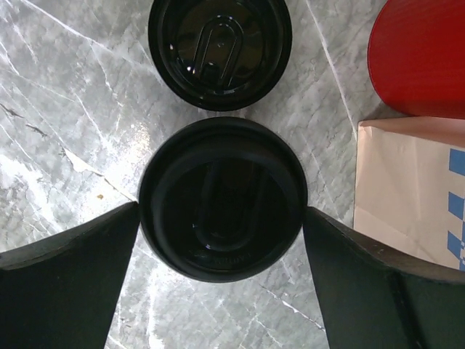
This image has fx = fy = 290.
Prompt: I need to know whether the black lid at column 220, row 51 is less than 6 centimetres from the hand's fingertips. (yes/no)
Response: no

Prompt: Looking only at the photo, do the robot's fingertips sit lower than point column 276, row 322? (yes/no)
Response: no

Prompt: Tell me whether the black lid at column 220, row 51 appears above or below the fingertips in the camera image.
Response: above

